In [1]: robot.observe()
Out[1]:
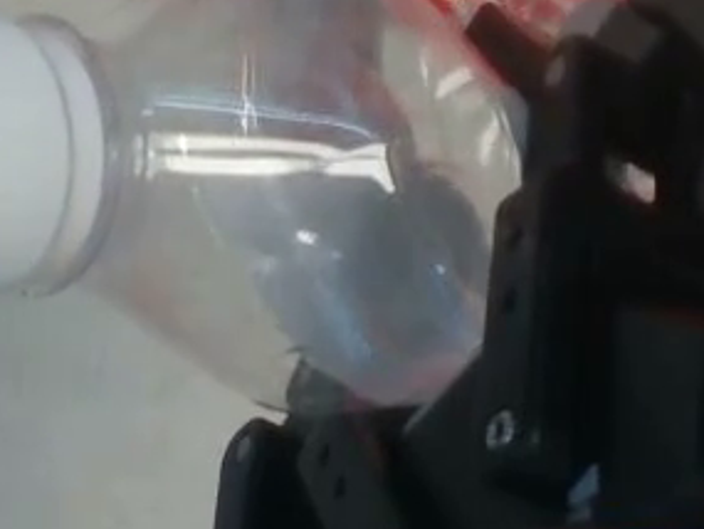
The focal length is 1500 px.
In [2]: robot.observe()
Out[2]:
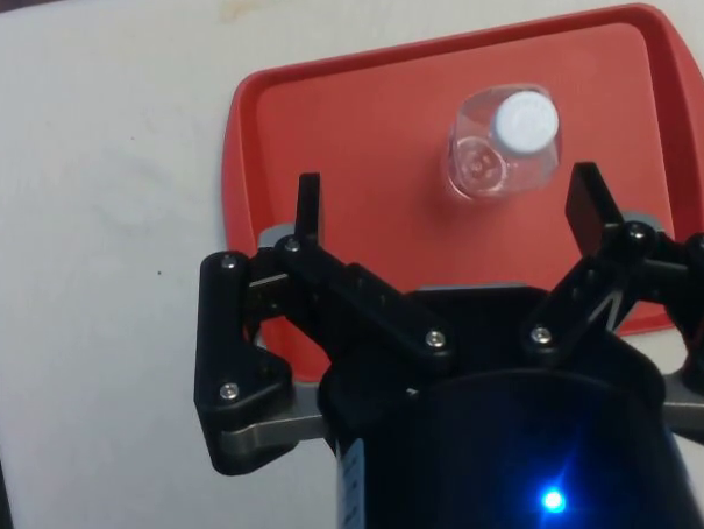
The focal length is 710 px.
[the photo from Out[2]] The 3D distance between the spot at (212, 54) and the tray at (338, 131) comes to 122 millimeters.
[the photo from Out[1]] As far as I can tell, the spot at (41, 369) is 499 millimeters from the camera.
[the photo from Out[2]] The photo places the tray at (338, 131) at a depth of 590 millimeters.
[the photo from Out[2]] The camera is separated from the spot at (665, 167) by 573 millimeters.
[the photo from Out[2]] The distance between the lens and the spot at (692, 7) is 570 millimeters.
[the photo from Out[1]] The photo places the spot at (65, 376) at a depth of 502 millimeters.
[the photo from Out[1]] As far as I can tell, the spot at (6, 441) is 506 millimeters from the camera.
